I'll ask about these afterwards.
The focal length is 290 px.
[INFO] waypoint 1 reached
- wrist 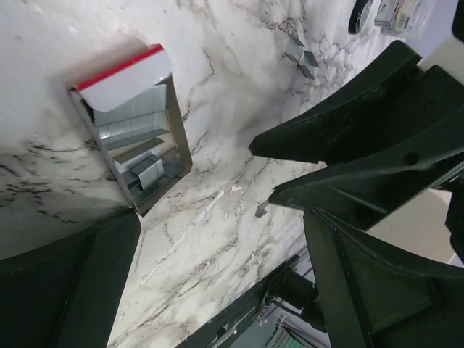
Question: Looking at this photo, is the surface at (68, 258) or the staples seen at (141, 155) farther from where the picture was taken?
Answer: The staples seen at (141, 155).

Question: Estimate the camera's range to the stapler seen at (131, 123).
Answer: 121 mm.

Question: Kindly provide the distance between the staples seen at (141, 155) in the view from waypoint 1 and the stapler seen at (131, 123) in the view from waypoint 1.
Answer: 18 mm.

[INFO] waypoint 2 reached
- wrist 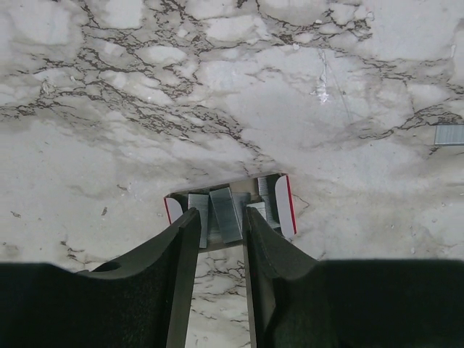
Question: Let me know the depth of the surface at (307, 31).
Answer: 156 mm.

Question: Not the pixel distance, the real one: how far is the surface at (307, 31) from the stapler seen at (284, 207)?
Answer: 101 mm.

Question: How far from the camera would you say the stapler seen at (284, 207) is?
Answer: 172 mm.

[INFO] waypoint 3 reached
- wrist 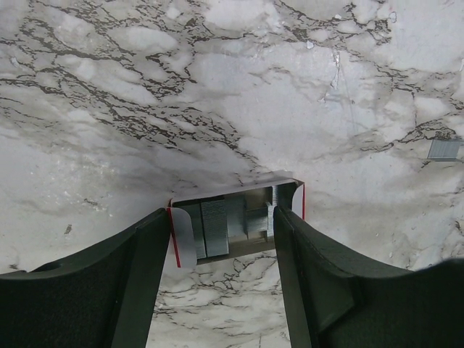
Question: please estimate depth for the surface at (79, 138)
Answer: 129 mm.

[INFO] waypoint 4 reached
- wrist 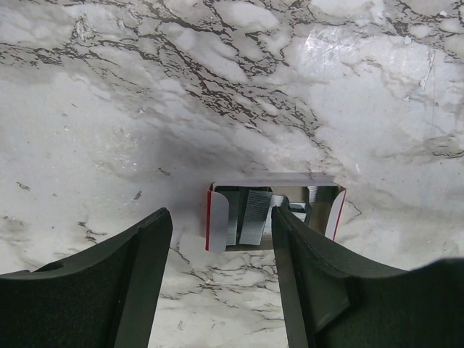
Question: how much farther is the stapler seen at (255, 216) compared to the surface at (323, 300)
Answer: 83 mm.

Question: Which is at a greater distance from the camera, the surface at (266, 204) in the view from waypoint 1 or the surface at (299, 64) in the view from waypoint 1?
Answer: The surface at (266, 204) in the view from waypoint 1.

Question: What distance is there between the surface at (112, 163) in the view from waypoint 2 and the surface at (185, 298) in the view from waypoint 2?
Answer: 102 mm.

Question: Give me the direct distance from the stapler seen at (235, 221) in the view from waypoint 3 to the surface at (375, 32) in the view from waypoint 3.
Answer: 119 mm.

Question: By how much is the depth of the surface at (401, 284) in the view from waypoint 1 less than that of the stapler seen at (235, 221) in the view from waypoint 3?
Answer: 93 mm.

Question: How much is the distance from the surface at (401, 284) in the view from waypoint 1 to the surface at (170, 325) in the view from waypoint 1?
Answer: 236 mm.

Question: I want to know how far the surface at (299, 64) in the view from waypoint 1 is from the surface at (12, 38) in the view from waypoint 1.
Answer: 214 mm.

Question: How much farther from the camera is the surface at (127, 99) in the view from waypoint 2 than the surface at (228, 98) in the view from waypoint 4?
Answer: 29 mm.

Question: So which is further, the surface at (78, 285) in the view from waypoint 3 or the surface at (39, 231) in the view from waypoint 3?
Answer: The surface at (39, 231) in the view from waypoint 3.

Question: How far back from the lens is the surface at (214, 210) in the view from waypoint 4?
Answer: 148 mm.

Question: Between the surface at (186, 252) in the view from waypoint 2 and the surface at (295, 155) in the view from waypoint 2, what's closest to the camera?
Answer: The surface at (186, 252) in the view from waypoint 2.

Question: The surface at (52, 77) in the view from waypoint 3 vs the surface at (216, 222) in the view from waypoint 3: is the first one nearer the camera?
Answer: Yes.

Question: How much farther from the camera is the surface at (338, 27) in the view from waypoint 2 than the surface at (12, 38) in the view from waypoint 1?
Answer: 76 mm.

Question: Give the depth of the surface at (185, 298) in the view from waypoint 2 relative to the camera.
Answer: 103 mm.

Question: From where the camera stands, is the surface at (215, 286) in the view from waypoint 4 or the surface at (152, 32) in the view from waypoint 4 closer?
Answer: The surface at (152, 32) in the view from waypoint 4.

